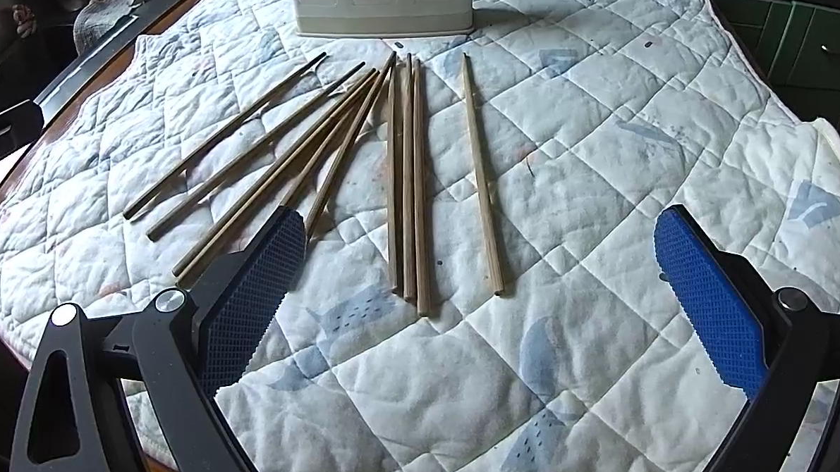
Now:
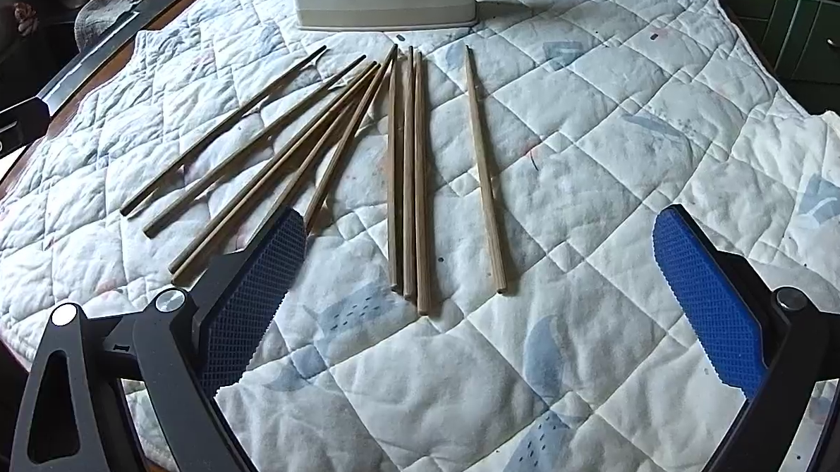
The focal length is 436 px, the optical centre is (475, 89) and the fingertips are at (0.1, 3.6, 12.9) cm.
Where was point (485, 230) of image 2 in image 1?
[482, 234]
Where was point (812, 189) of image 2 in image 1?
[803, 194]
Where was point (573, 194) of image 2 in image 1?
[568, 200]
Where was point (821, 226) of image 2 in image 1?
[810, 231]
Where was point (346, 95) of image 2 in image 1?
[346, 101]
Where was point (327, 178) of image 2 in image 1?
[328, 183]
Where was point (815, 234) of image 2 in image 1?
[805, 239]
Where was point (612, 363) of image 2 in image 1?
[606, 363]
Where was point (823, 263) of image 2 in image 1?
[812, 267]
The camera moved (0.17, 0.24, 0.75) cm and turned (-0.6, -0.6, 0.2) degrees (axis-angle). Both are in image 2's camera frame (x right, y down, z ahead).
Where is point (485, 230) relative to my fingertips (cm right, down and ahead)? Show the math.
Match in image 1: (482, 234)
Lens distortion: small
Corrected for the turn = (482, 234) rotated by (0.6, 0.6, -0.2) degrees = (487, 229)
Shift in x = 487 − 485 = 2 px, too small to triangulate
Estimated depth ≈ 24.0 cm
Right of the camera ≈ 0.5 cm
Down from the camera ≈ 8.1 cm
Offset = (right, down, depth) − fingertips = (0.5, 8.1, 24.0) − (0.1, 3.6, 12.9) = (0.4, 4.5, 11.1) cm
Would closing now pinch that exact spot? no
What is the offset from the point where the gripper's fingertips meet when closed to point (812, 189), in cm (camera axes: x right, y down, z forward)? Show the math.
Match in image 1: (803, 194)
Lens distortion: too large to triangulate
Estimated depth ≈ 22.7 cm
Right of the camera ≈ 23.2 cm
Down from the camera ≈ 6.9 cm
Offset = (right, down, depth) − fingertips = (23.2, 6.9, 22.7) − (0.1, 3.6, 12.9) = (23.1, 3.3, 9.8) cm
Would closing now pinch that exact spot? no
